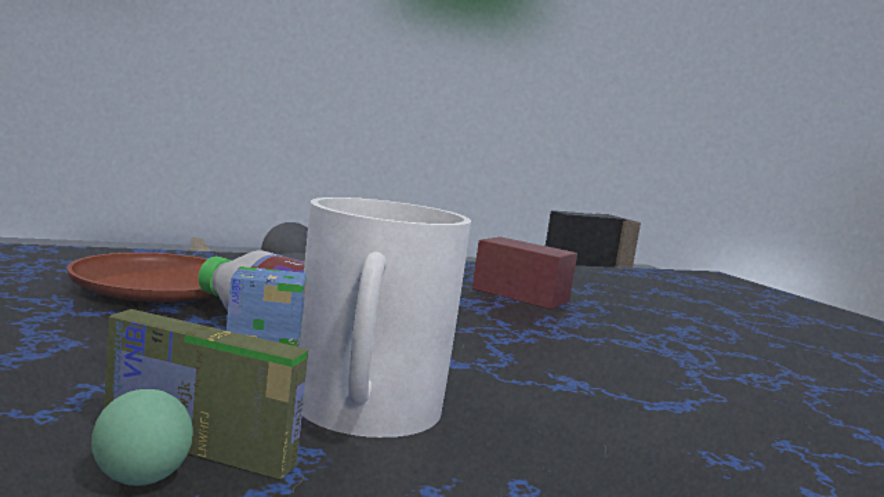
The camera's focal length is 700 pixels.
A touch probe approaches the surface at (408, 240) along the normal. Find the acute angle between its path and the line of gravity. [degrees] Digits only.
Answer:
90
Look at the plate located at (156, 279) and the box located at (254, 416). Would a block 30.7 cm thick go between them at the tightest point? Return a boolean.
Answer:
false
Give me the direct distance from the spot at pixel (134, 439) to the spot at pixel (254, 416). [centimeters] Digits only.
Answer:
5.2
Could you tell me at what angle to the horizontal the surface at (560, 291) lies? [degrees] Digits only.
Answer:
89
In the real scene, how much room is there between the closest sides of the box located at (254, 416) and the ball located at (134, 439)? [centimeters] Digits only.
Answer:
0.8
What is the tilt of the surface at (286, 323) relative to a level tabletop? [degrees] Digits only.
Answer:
90
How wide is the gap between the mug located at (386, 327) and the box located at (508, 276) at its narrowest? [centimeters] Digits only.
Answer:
29.3
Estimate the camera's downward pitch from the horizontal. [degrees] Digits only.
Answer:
10
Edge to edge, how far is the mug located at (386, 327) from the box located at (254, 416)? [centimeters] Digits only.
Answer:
2.2
